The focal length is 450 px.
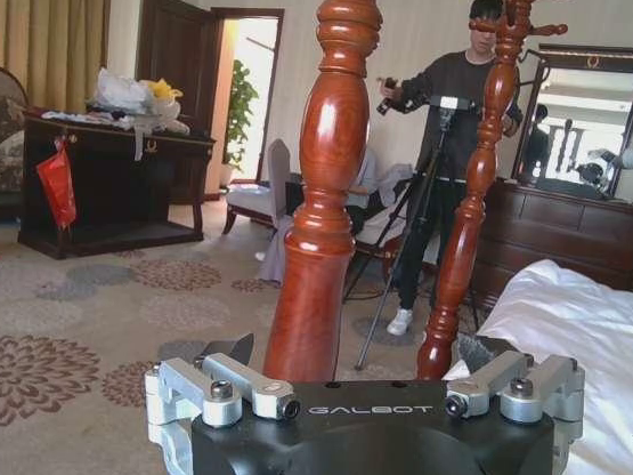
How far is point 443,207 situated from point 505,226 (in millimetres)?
1055

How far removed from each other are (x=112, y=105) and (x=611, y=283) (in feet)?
11.067

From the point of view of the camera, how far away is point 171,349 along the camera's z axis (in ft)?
6.183

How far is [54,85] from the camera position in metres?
4.532

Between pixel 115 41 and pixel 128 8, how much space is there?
0.345 metres

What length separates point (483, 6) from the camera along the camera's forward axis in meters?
1.959

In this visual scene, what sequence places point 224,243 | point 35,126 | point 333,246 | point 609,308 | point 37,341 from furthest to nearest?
point 224,243 > point 35,126 > point 37,341 > point 609,308 > point 333,246

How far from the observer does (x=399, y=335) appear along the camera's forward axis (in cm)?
243.6

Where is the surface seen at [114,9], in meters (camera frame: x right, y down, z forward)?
(-1.957, -2.209, 4.406)

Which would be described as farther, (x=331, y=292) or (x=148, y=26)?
(x=148, y=26)

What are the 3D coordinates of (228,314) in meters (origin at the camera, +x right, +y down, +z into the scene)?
(-0.450, 0.396, 2.326)

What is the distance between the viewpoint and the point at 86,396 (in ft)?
4.923

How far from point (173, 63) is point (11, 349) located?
11.662 ft

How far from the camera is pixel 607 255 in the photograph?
9.065 ft

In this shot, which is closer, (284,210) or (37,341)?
(37,341)

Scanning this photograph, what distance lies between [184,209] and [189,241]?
129.2 cm

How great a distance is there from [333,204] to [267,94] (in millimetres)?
4361

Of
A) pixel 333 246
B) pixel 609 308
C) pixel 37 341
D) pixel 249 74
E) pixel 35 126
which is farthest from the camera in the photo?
pixel 249 74

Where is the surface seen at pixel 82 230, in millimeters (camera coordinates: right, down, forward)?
(-1585, -50, 3093)

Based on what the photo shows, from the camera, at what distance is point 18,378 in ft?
5.065

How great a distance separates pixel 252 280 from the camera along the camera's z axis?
2.903 m

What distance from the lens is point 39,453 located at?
1.237 meters
